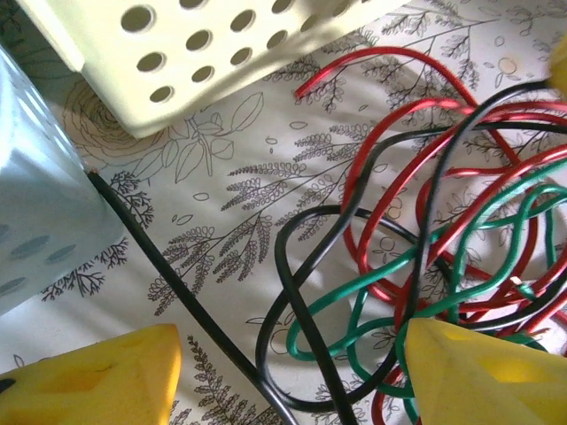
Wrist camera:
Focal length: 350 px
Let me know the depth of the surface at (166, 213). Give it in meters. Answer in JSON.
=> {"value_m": 0.122}
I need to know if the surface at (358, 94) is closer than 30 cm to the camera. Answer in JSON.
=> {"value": true}
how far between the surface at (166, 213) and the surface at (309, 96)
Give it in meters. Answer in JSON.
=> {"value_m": 0.074}
